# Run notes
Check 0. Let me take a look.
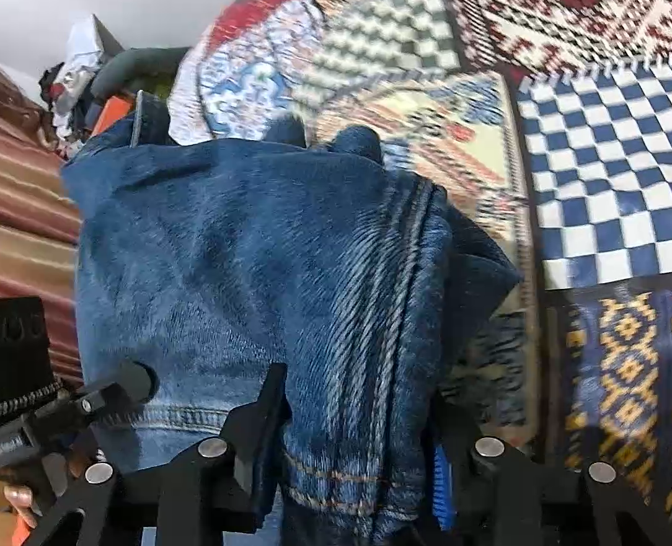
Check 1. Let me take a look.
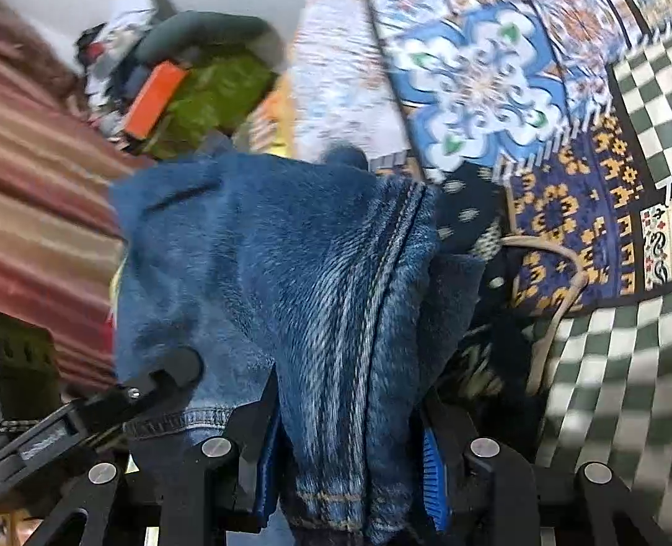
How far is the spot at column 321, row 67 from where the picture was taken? 282 mm
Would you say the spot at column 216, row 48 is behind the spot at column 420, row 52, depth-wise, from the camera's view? yes
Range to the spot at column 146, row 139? 1274 mm
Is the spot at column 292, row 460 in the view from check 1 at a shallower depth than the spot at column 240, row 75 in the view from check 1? yes
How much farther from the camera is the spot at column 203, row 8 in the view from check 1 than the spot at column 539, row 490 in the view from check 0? 1105 mm
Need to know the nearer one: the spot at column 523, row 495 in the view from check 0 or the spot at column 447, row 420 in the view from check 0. the spot at column 523, row 495 in the view from check 0
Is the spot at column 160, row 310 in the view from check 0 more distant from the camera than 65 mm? yes
